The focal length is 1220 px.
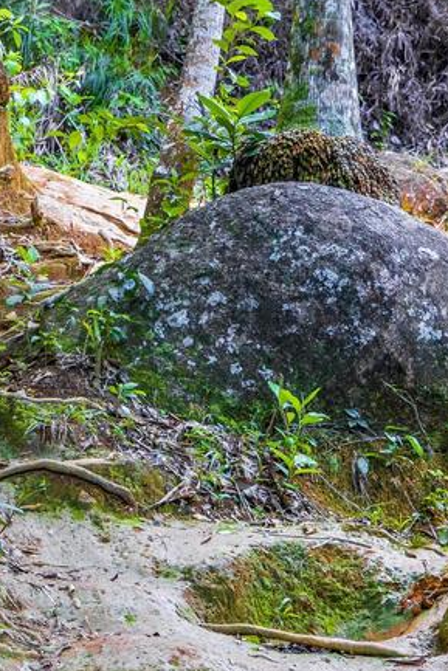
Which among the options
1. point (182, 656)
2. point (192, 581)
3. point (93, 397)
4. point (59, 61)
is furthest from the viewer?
point (59, 61)

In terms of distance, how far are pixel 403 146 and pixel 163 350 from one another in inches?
316

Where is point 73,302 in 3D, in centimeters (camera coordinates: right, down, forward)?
(-69, -15, 569)

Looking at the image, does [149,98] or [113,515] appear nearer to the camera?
[113,515]

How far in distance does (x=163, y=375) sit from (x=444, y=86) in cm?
880

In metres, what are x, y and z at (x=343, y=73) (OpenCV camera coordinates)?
(0.66, -1.45, 6.73)

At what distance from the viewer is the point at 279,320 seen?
18.4 ft

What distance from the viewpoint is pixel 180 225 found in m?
6.01

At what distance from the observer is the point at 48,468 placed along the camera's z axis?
15.4 feet

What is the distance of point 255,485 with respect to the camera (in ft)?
16.9

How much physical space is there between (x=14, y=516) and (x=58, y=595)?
484 millimetres

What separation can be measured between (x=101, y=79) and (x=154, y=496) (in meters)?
8.02

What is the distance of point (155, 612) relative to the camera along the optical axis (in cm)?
402

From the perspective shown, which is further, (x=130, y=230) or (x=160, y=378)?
(x=130, y=230)

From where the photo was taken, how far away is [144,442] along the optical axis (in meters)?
5.09

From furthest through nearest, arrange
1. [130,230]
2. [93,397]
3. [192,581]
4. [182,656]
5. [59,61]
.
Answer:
[59,61], [130,230], [93,397], [192,581], [182,656]

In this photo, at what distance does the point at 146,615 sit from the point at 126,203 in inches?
182

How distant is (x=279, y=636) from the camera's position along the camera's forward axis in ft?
13.6

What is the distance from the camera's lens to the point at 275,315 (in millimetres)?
5602

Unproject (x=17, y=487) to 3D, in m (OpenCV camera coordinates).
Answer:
(-0.77, 0.57, 4.63)

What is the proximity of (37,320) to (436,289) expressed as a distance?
1910 millimetres

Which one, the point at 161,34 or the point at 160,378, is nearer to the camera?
the point at 160,378

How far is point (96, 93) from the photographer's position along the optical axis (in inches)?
478
